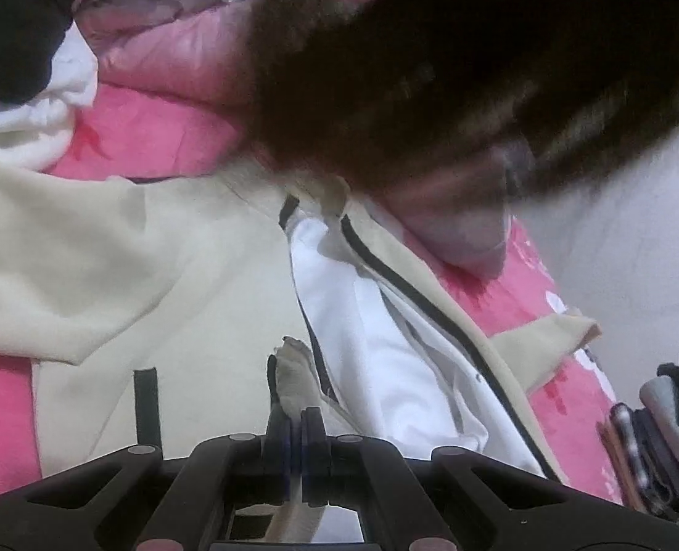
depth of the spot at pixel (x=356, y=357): 40.0 centimetres
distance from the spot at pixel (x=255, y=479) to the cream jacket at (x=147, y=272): 27.8 centimetres
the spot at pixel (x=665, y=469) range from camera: 50.9 centimetres
